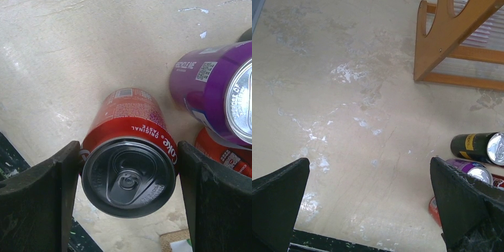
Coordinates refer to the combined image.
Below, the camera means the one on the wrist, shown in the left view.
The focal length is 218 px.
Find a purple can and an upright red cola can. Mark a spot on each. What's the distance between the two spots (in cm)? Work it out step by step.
Purple can: at (238, 94), depth: about 11.8 cm
Upright red cola can: at (128, 152), depth: about 11.7 cm
Difference in the image plane: about 6.8 cm
Depth difference = 11.8 - 11.7 = 0.1 cm
Distance = sqrt(difference in the image plane^2 + depth difference^2) = sqrt(6.8^2 + 0.1^2) = 6.8 cm
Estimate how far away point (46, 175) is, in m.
0.087
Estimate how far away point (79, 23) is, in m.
0.204
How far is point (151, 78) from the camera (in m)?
0.224
